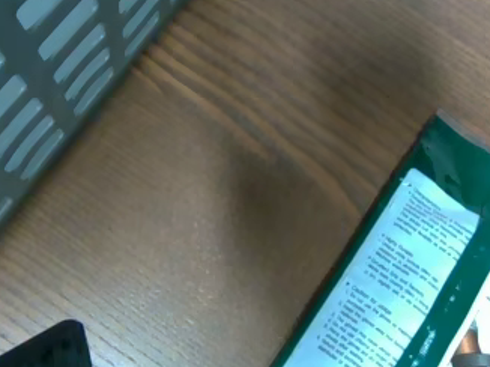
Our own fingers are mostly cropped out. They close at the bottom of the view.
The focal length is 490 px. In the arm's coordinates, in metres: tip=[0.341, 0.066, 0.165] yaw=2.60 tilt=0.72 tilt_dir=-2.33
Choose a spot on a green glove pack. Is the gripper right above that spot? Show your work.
Green glove pack: at (475, 257)
Spot straight below the gripper: (231, 317)
Offset right in the image ≈ 0.136 m
Offset up in the image ≈ 0.034 m
Image right, in the arm's axes = (cos(yaw), sin(yaw)) = (cos(2.60), sin(2.60)) = (-0.857, 0.516)
Image up, in the arm's axes = (-sin(yaw), cos(yaw)) = (-0.516, -0.857)
Move = offset right × image right + offset up × image up = 0.136 × (-0.857, 0.516) + 0.034 × (-0.516, -0.857) = (-0.134, 0.041) m
New position = tip + move = (0.341, 0.066) + (-0.134, 0.041) = (0.207, 0.107) m
Length of the move = √((-0.134)² + 0.041²) = 0.140 m
Lined up (within 0.02 m)? 0.140 ≥ 0.02, so no
